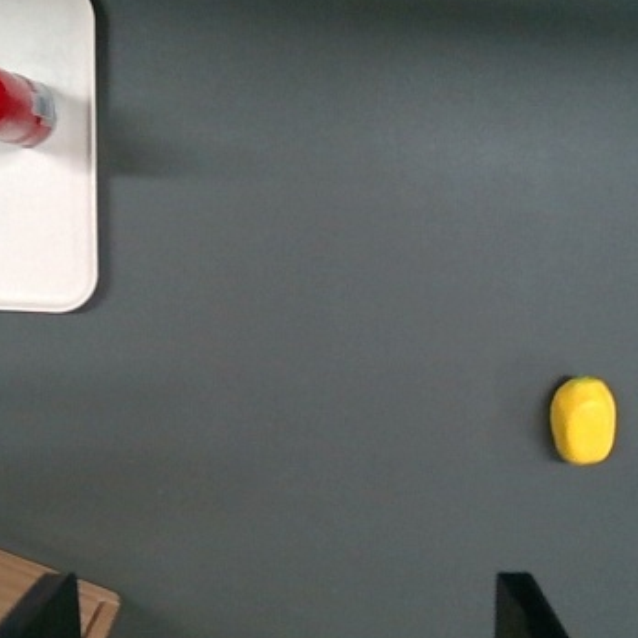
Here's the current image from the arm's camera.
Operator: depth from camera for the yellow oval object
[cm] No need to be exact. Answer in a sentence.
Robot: From the lens, the yellow oval object is about 60 centimetres away.
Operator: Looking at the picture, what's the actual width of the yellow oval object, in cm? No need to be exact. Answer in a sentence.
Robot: The true width of the yellow oval object is 5 centimetres.
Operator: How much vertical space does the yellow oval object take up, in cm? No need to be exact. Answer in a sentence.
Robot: As it sits, the yellow oval object is 4 centimetres tall.
